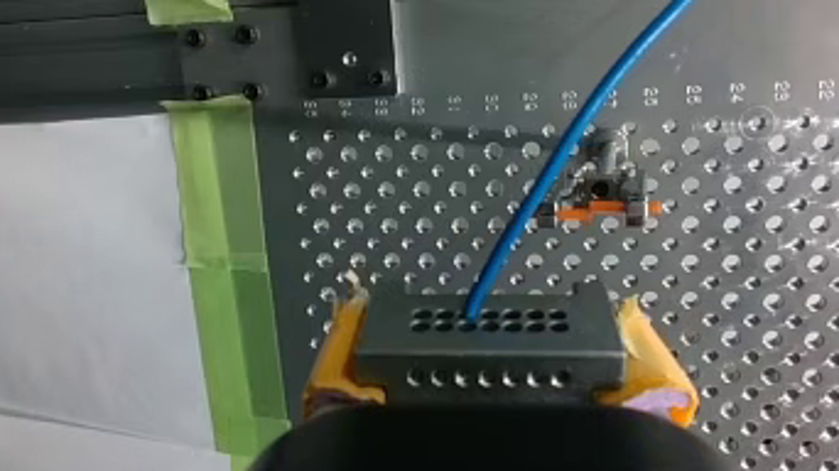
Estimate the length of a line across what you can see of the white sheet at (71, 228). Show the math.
True size ≈ 19.3 cm
Edge pixels: (65, 124), (84, 422)
Size in pixels = √((84 - 65)² + (422 - 124)²) = 299 px
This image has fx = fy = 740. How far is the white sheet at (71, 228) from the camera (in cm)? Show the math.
Distance from the camera = focal length · true size / size in pixels = 740 · 19.3 / 299 = 47.8 cm
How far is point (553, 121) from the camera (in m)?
0.377
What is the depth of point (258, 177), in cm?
41.5
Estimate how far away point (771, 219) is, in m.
0.367
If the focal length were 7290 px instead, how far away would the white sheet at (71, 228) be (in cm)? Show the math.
Distance from the camera = focal length · true size / size in pixels = 7290 · 19.3 / 299 = 470.6 cm
